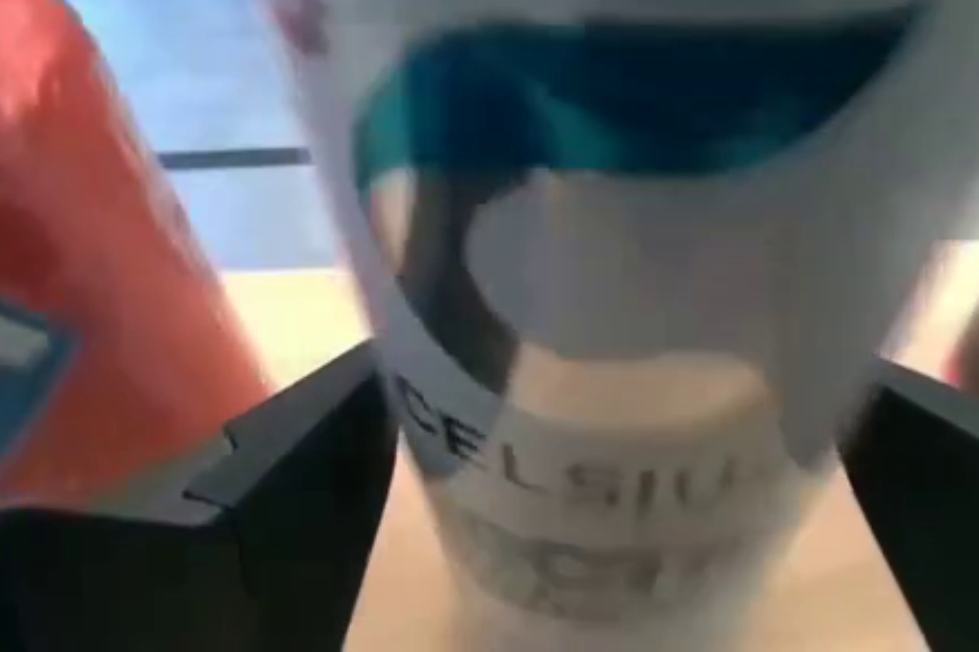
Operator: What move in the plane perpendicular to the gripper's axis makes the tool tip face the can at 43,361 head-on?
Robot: 3.1 inches left / 0.3 inches up
